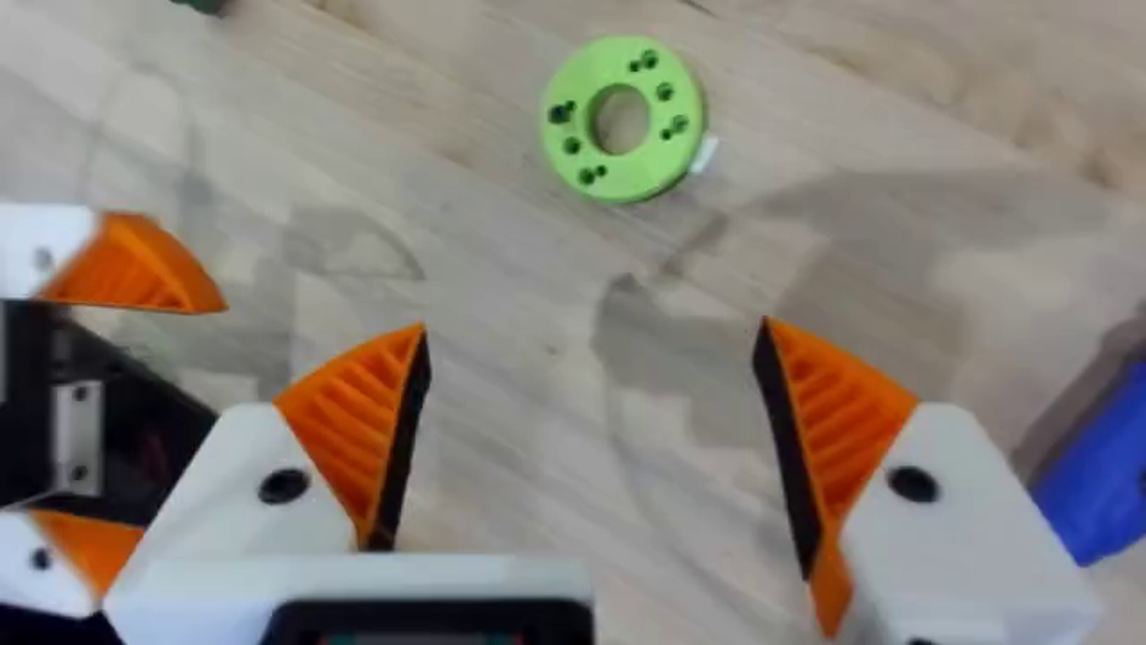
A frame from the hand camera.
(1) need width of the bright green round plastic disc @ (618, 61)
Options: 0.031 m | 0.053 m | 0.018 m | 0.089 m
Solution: 0.089 m
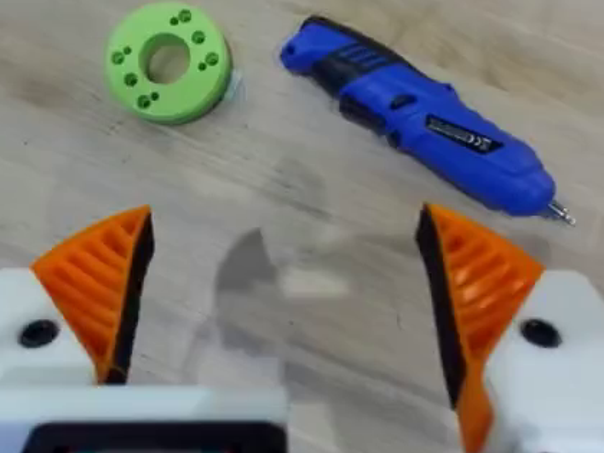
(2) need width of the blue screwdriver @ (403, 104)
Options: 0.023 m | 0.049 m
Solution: 0.049 m
